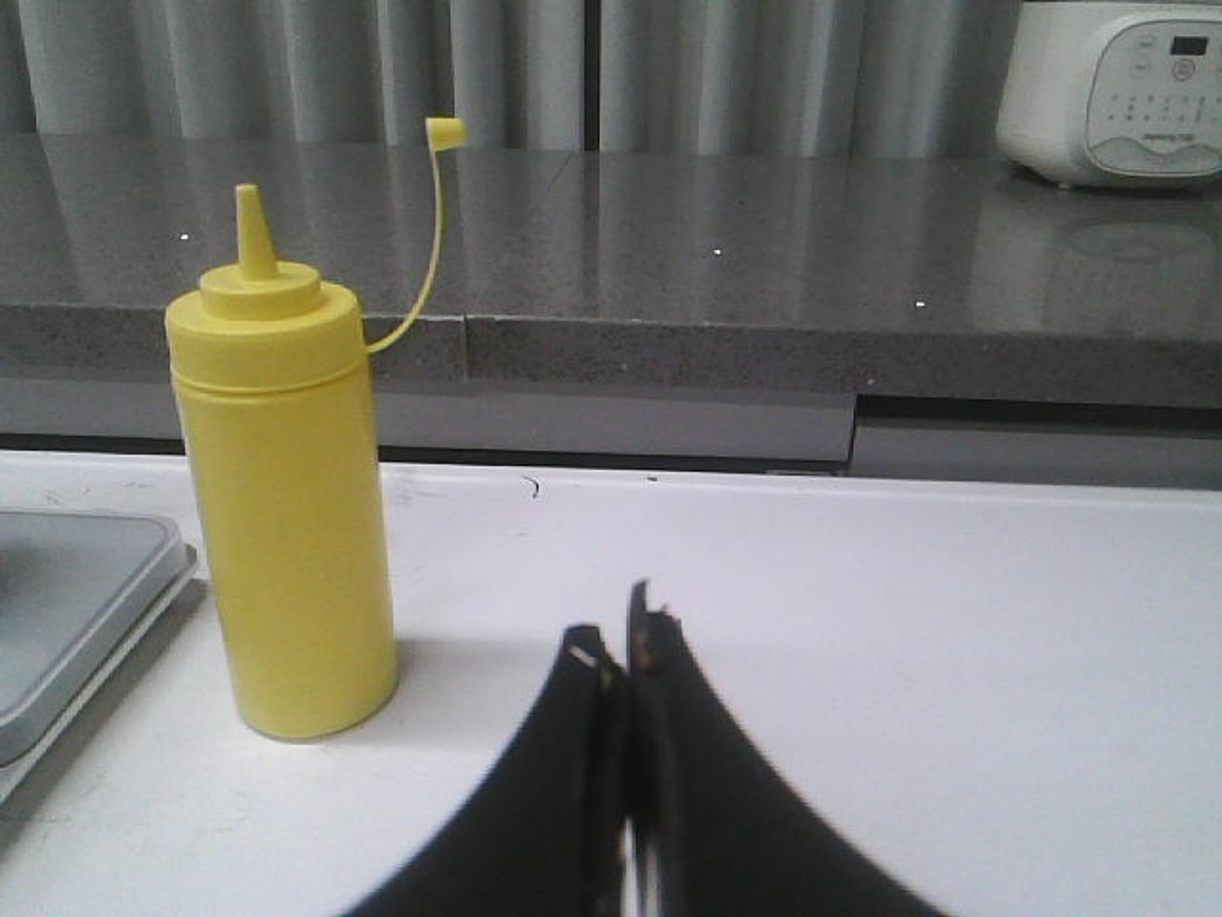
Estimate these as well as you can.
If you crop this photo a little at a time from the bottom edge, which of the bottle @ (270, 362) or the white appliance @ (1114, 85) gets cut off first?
the bottle

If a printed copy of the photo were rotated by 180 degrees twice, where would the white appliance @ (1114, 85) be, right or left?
right

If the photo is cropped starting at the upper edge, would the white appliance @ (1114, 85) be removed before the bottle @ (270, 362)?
yes

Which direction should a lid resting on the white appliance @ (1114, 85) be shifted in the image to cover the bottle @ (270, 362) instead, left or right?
left

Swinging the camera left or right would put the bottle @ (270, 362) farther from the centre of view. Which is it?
right

